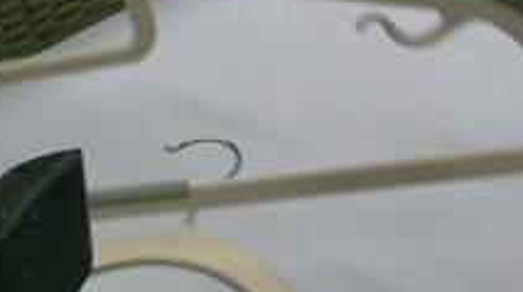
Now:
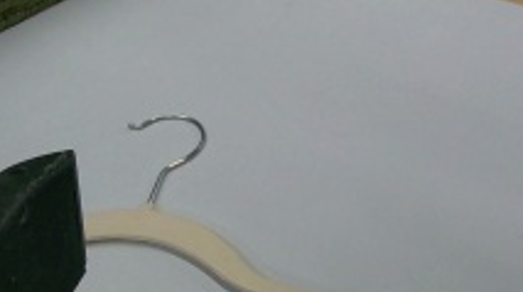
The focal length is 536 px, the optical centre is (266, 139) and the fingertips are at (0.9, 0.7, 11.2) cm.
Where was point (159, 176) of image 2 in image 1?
[196, 199]
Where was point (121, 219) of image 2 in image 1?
[160, 240]
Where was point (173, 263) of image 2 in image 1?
[213, 287]
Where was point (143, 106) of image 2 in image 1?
[178, 131]
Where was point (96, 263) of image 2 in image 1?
[138, 284]
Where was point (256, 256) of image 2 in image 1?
[295, 281]
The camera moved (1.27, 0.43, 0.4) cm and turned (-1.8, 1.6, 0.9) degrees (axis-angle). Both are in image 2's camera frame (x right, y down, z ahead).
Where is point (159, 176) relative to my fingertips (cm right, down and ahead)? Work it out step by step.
Same point in image 1: (196, 199)
Lens distortion: small
Corrected for the turn = (196, 199) rotated by (1.8, -1.6, -0.9) degrees = (182, 183)
Disparity in x = 182 − 159 = 23 px
Pixels from centre = 182 − 266 = -84 px
Depth = (focal length × move right − pixels from centre × move ahead) ÷ disparity = (536 × 1.27 − (-84) × 0.4) ÷ 23 = (680.72 − (-33.6)) ÷ 23 = 714.32 ÷ 23 = 31.1 cm
Right of the camera = (x − centre x) × depth ÷ focal length = (159 − 266) × 31.1 ÷ 536 = -6.2 cm
Down from the camera = (y − centre y) × depth ÷ focal length = (176 − 139) × 31.1 ÷ 536 = 2.1 cm
Offset = (right, down, depth) − fingertips = (-6.2, 2.1, 31.1) − (0.9, 0.7, 11.2) = (-7.1, 1.4, 19.9) cm
Between the fingers? no
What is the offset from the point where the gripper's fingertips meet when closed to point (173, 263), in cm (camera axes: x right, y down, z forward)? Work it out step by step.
Same point in image 1: (213, 287)
Lens distortion: small
Corrected for the turn = (213, 287) rotated by (1.8, -1.6, -0.9) degrees = (201, 270)
Disparity in x = 201 − 173 = 28 px
Pixels from centre = 201 − 266 = -65 px
Depth = (focal length × move right − pixels from centre × move ahead) ÷ disparity = (536 × 1.27 − (-65) × 0.4) ÷ 28 = (680.72 − (-26)) ÷ 28 = 706.72 ÷ 28 = 25.2 cm
Right of the camera = (x − centre x) × depth ÷ focal length = (173 − 266) × 25.2 ÷ 536 = -4.4 cm
Down from the camera = (y − centre y) × depth ÷ focal length = (263 − 139) × 25.2 ÷ 536 = 5.8 cm
Offset = (right, down, depth) − fingertips = (-4.4, 5.8, 25.2) − (0.9, 0.7, 11.2) = (-5.3, 5.1, 14.0) cm
Between the fingers? no
